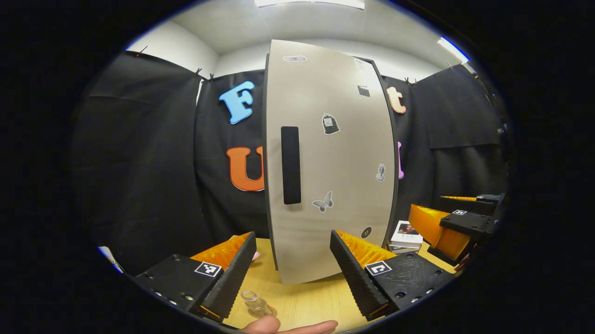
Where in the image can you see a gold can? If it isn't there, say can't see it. can't see it
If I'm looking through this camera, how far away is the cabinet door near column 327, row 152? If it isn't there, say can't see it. Roughly 295 mm.
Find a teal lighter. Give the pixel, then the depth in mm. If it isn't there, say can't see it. can't see it
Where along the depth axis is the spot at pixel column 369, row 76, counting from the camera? Roughly 344 mm.
